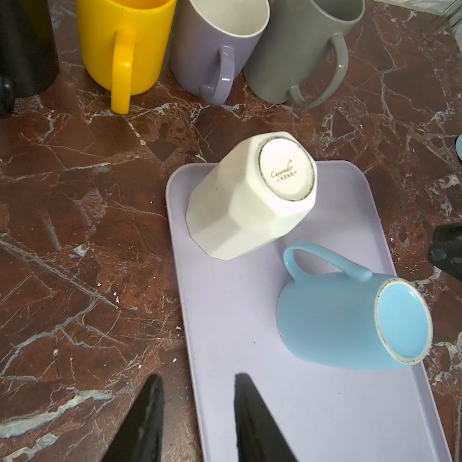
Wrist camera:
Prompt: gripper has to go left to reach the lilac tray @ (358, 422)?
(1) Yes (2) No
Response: 2

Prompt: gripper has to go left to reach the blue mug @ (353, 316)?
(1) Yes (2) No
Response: 2

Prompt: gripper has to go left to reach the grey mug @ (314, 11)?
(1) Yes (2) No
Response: 2

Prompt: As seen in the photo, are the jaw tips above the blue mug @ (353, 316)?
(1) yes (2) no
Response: 2

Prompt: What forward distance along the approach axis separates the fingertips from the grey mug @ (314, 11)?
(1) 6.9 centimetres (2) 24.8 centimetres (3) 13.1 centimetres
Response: 2

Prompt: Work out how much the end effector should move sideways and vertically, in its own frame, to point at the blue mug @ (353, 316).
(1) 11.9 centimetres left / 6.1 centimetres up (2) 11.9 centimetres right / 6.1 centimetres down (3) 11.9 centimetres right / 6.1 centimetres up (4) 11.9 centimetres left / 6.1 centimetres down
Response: 2

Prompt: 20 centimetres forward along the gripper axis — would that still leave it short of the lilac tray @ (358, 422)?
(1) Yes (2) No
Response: 2

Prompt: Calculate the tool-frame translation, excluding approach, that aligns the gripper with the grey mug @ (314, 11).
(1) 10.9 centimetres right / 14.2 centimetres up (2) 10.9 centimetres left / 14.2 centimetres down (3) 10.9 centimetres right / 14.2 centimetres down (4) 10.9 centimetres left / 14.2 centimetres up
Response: 1

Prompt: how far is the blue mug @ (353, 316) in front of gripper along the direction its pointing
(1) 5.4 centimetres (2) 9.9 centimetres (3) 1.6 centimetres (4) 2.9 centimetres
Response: 2

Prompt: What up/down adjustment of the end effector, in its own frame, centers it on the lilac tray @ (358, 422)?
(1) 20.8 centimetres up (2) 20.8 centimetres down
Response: 2

